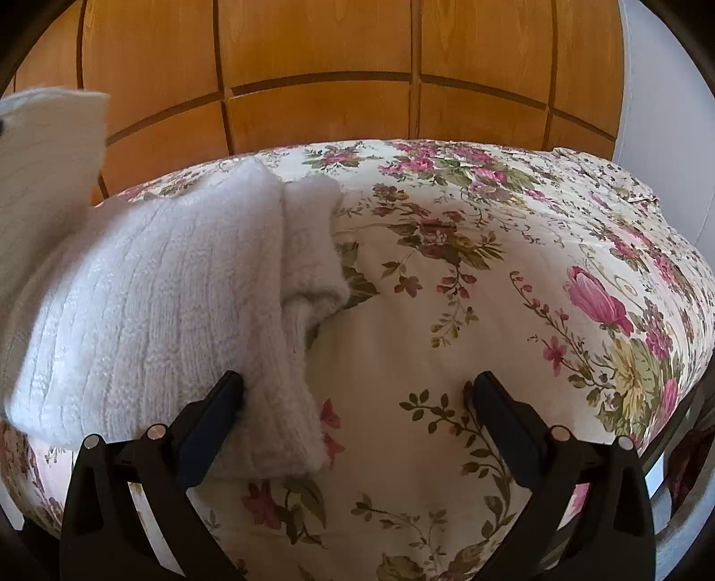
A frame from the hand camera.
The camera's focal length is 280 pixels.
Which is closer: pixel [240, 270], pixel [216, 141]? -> pixel [240, 270]
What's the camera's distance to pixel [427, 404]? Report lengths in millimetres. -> 99
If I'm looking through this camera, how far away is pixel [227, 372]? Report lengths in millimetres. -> 91
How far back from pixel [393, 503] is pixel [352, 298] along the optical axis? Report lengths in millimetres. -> 63
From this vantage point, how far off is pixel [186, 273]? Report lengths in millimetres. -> 124
